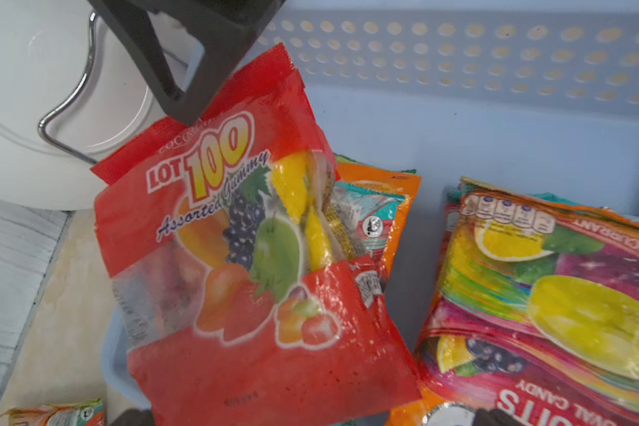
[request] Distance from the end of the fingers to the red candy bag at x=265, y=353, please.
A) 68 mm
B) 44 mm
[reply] B)
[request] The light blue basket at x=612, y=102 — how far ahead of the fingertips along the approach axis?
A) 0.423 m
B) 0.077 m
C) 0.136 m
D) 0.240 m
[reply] C)
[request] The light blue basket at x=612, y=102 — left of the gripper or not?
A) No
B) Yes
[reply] A)
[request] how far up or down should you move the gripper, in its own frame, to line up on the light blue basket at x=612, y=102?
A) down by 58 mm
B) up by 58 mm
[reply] B)
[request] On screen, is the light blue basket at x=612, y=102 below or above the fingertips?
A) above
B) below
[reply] A)
